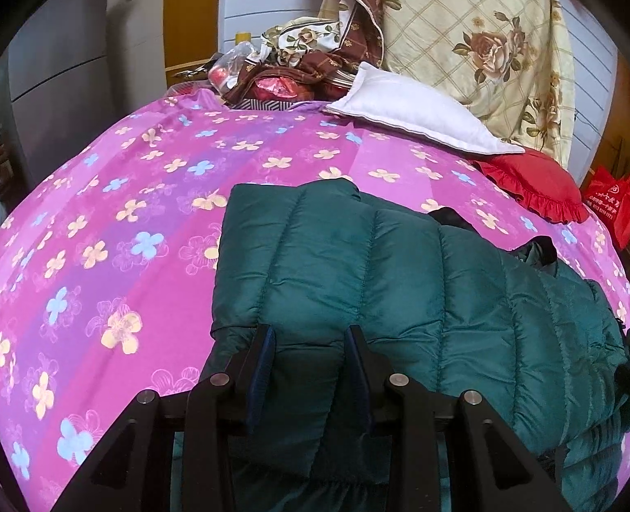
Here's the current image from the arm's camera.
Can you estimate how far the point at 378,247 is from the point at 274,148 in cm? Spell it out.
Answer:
twenty-eight centimetres
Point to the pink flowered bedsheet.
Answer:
106,239
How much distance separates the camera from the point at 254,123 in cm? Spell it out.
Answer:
forty-four centimetres
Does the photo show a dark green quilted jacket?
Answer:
yes
